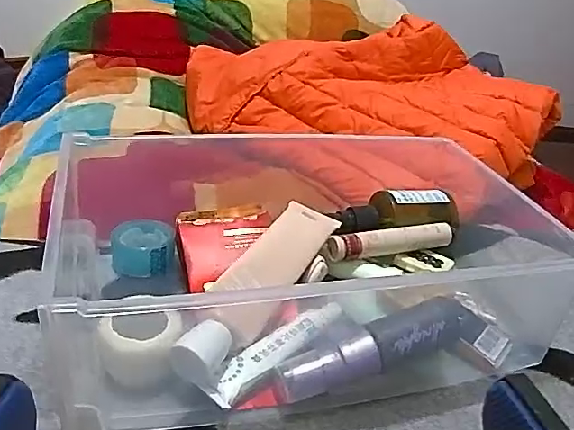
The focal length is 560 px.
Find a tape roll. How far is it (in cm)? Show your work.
Position in the image: (137, 343)
Edge pixels: (98, 349), (170, 349)
Apparent size = 170 - 98 = 72 px
Real size ~ 2.6 cm
Distance from the camera = focal length * real size / apparent size = 560 * 2.6 / 72 = 20.2 cm
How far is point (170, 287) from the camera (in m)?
0.305
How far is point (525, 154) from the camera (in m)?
0.623
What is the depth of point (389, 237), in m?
0.325
